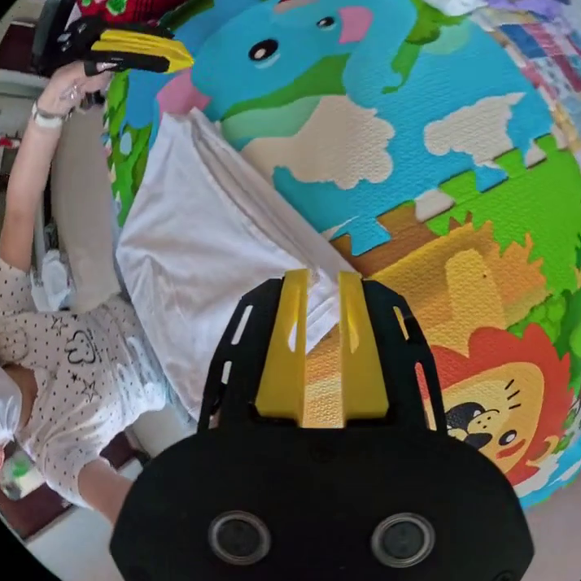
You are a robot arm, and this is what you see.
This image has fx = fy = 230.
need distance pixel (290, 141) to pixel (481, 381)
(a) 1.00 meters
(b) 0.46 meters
b
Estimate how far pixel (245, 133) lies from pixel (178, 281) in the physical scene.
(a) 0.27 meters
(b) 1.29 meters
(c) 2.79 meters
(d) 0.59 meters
a
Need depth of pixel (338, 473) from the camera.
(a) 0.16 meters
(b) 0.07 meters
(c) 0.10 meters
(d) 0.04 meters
d
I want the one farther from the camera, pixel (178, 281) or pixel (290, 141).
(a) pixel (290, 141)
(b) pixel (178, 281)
b
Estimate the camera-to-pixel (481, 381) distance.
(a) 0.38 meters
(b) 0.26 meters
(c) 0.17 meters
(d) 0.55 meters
b
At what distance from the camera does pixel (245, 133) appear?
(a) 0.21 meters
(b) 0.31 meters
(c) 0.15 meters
b
